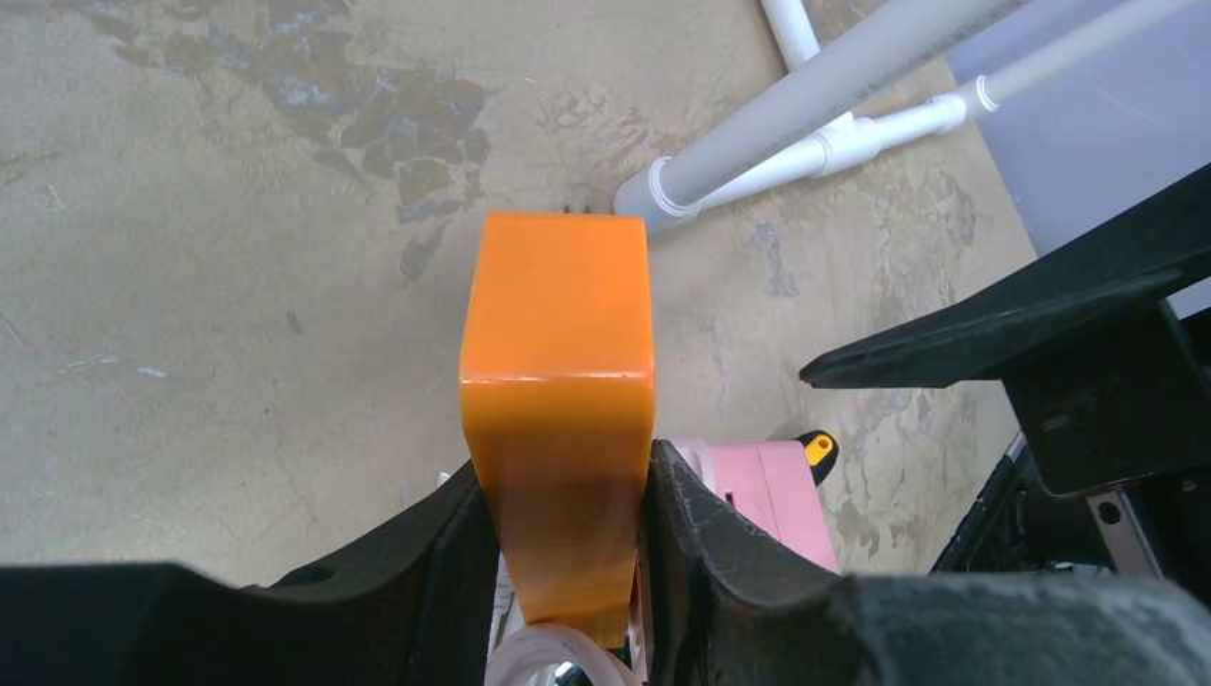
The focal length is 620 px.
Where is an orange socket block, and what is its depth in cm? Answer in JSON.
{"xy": [561, 372], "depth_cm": 9.3}
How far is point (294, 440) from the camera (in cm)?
25.5
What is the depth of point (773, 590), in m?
0.068
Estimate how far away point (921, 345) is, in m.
0.156
